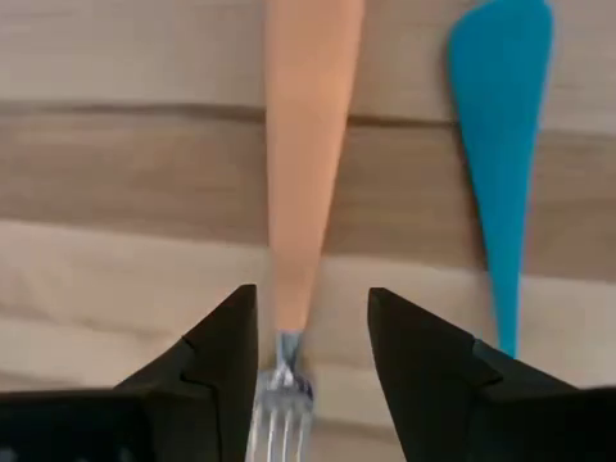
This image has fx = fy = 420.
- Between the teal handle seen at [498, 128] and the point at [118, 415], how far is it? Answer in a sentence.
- A string stretched from the point at [118, 415] to the teal handle seen at [498, 128] would measure 0.097 meters.
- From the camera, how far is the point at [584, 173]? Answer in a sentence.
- The estimated depth of the point at [584, 173] from the camera is 0.103 meters.
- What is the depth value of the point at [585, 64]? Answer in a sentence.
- The picture puts the point at [585, 64] at a depth of 0.088 meters.
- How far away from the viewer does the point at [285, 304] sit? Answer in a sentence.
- The depth at the point at [285, 304] is 0.133 meters.
